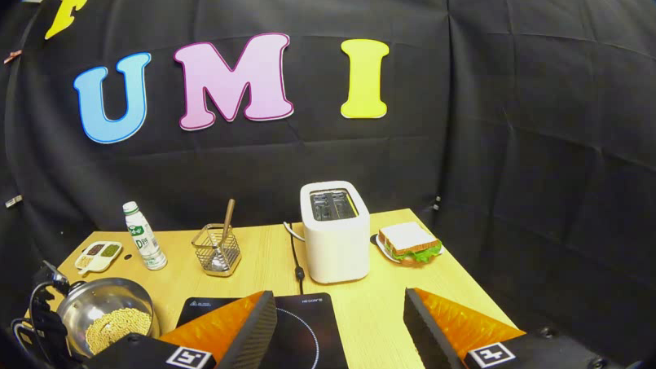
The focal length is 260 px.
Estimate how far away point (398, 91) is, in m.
0.87
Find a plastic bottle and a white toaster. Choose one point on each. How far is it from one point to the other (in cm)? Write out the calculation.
Plastic bottle: pixel (154, 259), depth ≈ 51.8 cm
White toaster: pixel (335, 216), depth ≈ 49.6 cm
Difference across the image ≈ 49.2 cm
Depth difference = 51.8 − 49.6 = 2.2 cm
Distance = √(difference across the image² + depth difference²) = √(49.2² + 2.2²) = 49.2 cm
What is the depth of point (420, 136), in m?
0.96
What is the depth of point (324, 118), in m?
0.84
